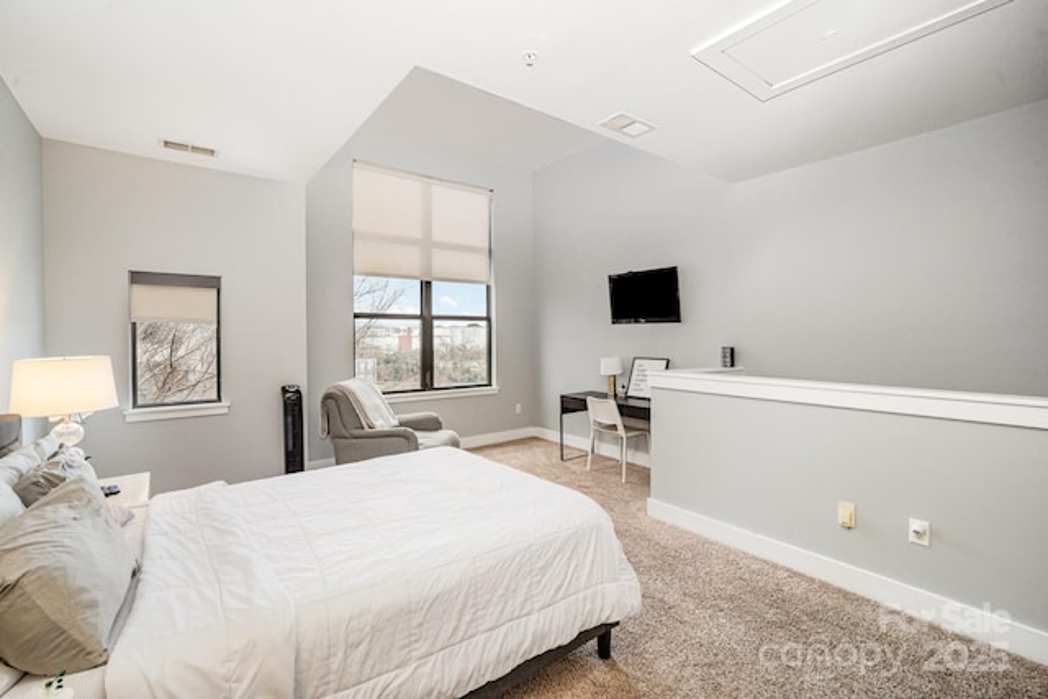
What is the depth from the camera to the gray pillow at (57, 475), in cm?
159.1
